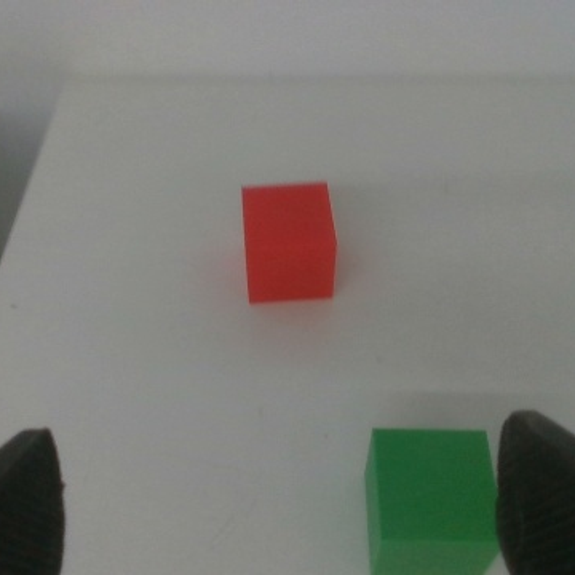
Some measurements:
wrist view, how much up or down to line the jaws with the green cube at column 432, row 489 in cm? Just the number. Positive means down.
12.0

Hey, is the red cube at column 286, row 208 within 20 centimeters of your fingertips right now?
No.

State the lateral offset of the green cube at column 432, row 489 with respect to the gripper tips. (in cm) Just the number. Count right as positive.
6.8

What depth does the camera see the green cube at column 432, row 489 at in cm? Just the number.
31.0

